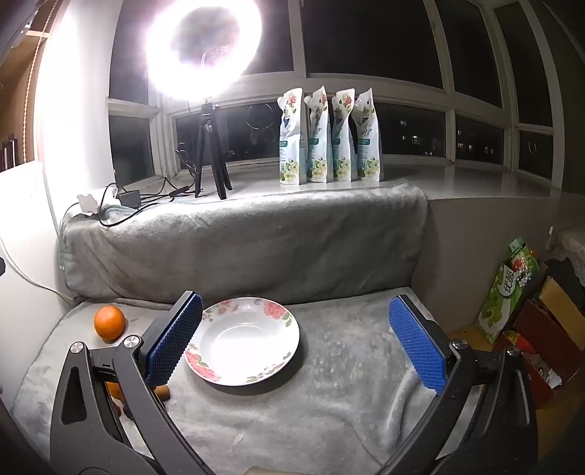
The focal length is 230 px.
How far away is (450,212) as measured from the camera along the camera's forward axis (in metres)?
0.37

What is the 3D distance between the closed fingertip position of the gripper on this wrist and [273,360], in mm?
205

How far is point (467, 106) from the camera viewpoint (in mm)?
918

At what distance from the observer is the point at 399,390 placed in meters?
0.21

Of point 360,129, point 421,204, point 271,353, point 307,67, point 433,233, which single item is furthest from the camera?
point 307,67

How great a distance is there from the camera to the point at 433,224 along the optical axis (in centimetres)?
37.1

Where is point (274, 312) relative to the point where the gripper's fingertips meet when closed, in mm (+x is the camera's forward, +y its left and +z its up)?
(224, 33, -98)

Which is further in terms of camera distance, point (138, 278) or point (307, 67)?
point (307, 67)

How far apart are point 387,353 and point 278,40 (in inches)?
49.35

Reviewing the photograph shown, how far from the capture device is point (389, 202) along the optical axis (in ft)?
1.15

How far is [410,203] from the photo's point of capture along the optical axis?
0.35 metres

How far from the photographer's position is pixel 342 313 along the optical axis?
0.37m

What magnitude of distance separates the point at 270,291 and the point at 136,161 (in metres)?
0.92

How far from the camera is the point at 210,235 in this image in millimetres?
341

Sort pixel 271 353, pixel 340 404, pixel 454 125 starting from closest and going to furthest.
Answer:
pixel 340 404, pixel 271 353, pixel 454 125

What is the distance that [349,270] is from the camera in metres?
0.39

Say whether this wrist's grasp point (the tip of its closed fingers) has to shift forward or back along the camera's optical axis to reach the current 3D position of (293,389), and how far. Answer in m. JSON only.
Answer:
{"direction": "forward", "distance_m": 0.110}

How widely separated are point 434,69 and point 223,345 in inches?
61.86

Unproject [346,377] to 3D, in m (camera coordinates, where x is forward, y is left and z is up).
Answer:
(0.247, -0.070, -0.195)

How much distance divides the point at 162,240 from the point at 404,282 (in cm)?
45.7

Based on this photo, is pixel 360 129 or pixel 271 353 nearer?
pixel 271 353

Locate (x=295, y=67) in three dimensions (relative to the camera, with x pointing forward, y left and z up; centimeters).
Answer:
(86.2, -0.9, 77.5)

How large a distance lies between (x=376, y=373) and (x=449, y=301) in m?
0.38

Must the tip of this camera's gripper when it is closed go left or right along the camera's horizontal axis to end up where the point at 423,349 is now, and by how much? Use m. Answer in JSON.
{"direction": "right", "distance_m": 0.053}

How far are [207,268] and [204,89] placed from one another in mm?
350

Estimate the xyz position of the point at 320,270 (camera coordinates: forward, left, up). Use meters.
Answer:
(0.385, -0.047, -0.068)

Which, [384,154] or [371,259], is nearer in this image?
[371,259]
